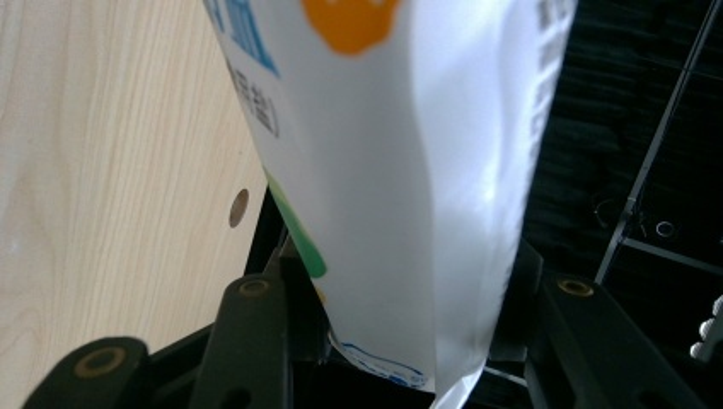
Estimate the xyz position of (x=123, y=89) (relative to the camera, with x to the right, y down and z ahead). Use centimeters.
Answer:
(-13.5, -6.5, 21.0)

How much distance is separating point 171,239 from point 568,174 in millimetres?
2110

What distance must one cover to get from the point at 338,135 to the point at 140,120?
0.758 feet

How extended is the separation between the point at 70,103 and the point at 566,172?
219.3 cm

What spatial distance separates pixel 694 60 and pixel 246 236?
2395mm

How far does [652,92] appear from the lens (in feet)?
6.195

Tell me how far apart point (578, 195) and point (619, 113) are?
0.463 metres

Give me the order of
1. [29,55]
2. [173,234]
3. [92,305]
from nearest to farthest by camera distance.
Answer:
[29,55] < [92,305] < [173,234]

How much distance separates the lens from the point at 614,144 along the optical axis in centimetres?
194.0

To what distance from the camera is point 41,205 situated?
18.0cm

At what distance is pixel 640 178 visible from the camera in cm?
195.8

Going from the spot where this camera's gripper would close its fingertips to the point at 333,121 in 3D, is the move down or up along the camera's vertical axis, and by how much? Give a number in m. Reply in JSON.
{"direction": "up", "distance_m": 0.017}

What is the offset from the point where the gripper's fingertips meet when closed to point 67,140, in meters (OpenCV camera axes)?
(-0.155, -0.038, 0.071)

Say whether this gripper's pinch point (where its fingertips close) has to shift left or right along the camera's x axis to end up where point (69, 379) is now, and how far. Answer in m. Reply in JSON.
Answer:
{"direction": "left", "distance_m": 0.050}

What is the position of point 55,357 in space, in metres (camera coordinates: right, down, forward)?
(-0.183, 0.092, 0.220)

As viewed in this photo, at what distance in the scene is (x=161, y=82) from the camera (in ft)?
0.787

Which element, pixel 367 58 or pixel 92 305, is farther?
pixel 92 305

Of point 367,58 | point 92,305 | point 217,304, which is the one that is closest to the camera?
point 367,58

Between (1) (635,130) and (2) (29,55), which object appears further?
(1) (635,130)

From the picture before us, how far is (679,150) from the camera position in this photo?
192.2 cm

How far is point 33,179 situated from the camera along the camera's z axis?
0.566ft

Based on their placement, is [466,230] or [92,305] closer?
[466,230]

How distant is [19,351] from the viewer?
19.4 centimetres

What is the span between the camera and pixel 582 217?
6.618ft

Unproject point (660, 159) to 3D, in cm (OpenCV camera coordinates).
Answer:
(157.8, -23.5, 193.6)

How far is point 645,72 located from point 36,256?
2439 mm

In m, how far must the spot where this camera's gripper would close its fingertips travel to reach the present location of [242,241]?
0.419
